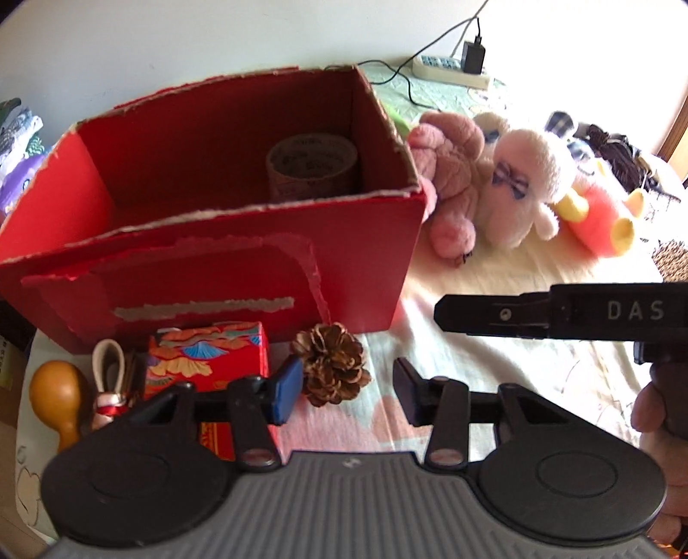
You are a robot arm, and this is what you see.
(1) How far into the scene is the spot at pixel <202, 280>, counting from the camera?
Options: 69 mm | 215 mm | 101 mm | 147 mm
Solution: 147 mm
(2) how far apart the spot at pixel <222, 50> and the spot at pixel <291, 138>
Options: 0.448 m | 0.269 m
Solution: 0.448 m
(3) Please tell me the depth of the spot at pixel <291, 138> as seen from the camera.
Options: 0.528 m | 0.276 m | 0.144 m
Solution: 0.276 m
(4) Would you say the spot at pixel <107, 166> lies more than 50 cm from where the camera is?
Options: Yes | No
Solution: No
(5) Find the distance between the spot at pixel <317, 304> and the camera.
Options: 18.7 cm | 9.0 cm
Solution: 18.7 cm
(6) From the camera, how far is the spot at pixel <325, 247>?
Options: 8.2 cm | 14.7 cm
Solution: 14.7 cm
